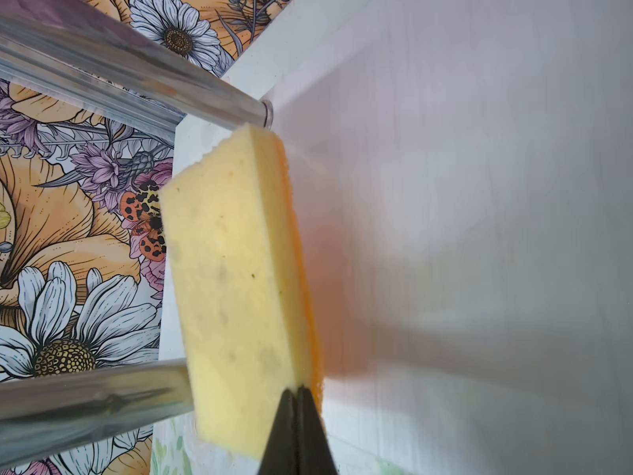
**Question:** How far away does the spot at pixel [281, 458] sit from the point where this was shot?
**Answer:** Approx. 62 mm.

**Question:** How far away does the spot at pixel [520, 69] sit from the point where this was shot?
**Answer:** Approx. 112 mm.

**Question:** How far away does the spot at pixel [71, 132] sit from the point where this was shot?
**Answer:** Approx. 436 mm.

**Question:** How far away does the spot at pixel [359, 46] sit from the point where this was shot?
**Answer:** Approx. 159 mm.

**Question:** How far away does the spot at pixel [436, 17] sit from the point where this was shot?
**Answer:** Approx. 132 mm.

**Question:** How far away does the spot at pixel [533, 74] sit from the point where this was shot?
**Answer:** Approx. 109 mm.

